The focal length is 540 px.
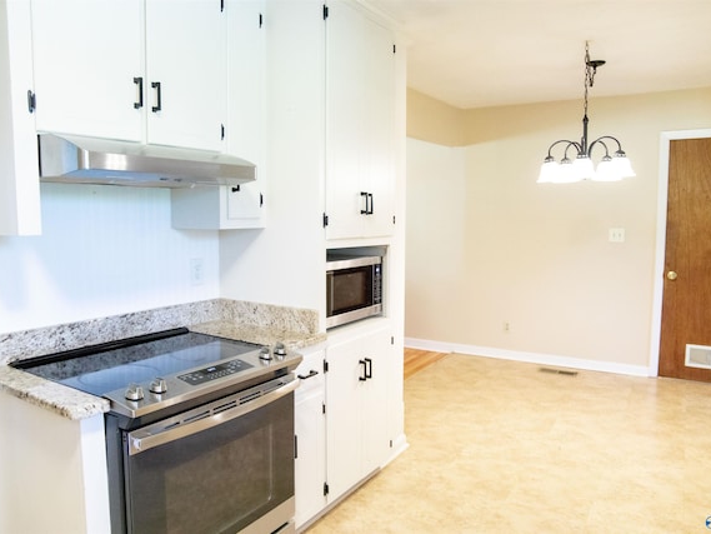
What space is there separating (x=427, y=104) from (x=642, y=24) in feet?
6.70

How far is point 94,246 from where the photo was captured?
2163 millimetres

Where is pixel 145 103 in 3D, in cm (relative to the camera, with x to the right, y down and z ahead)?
(-75, -59, 193)

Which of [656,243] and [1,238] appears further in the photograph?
[656,243]

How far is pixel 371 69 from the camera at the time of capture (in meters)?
2.70

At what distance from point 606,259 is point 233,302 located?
362 cm

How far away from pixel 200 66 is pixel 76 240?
834mm

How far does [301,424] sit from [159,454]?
793 mm

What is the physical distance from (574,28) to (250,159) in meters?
1.97

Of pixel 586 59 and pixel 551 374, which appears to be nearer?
pixel 586 59

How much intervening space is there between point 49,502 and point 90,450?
30cm

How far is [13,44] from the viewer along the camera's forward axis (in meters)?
1.58

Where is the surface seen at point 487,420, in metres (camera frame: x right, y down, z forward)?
(0.93, 1.07, 3.77)

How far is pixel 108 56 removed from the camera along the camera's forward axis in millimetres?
1813

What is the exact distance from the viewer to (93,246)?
2.16 meters

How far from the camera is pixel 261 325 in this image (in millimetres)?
2553

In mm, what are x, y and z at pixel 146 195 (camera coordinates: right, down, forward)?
(-912, -311, 2357)

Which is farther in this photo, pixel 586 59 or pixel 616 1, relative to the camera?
pixel 586 59

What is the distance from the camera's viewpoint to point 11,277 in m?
1.92

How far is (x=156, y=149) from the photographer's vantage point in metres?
1.89

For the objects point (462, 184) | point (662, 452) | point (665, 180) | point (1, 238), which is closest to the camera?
point (1, 238)

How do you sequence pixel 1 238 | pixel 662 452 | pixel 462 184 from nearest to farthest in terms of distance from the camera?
pixel 1 238
pixel 662 452
pixel 462 184

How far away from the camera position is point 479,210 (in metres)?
5.40
